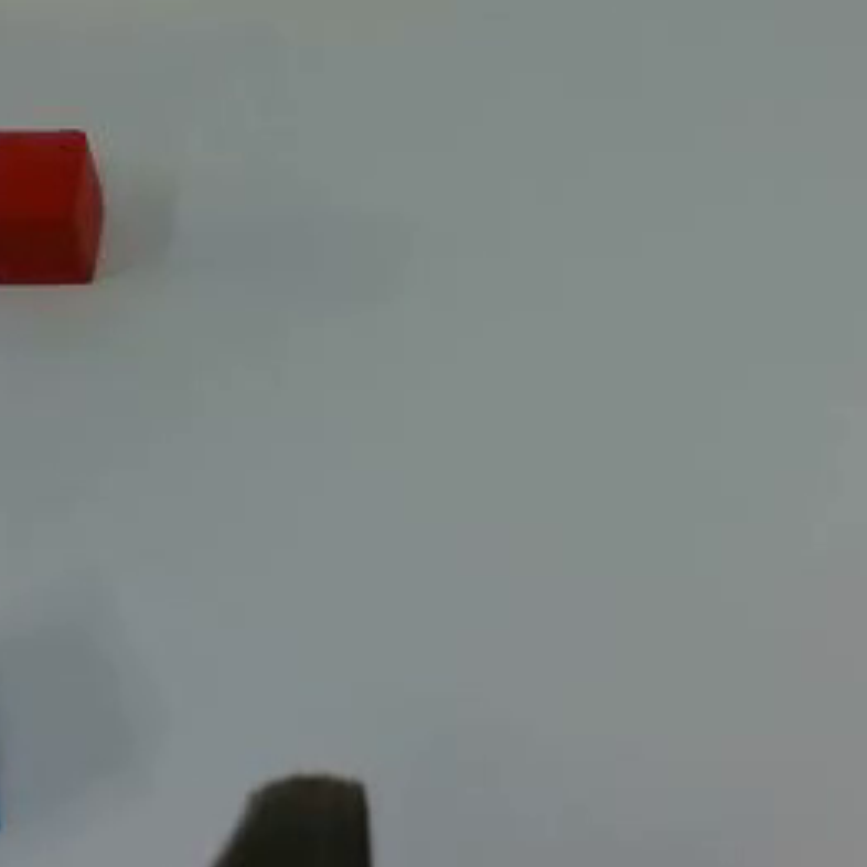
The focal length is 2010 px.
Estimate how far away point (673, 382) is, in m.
0.494
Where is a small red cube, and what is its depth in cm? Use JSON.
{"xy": [34, 193], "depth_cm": 50.6}
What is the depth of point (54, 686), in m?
0.444
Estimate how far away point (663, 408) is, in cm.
48.9
